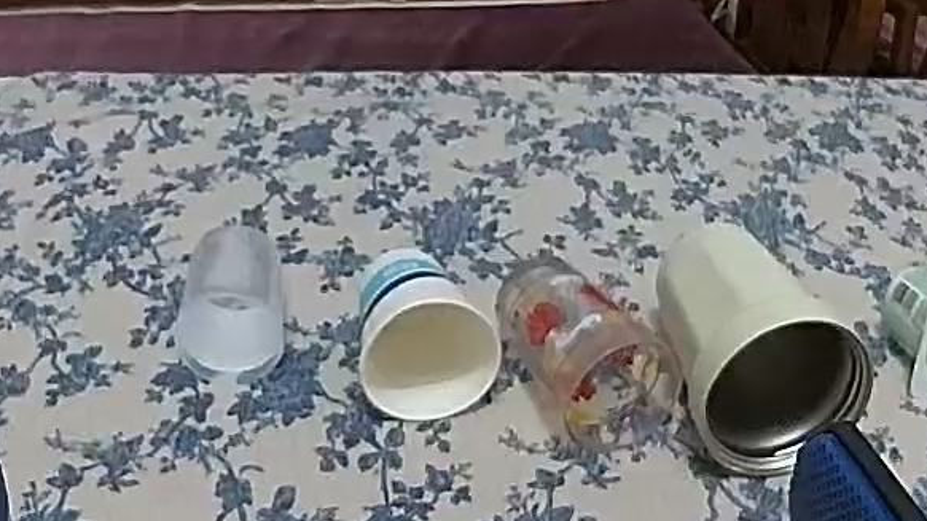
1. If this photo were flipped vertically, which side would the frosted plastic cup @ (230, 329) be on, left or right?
left
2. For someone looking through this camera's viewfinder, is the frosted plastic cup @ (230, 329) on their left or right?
left
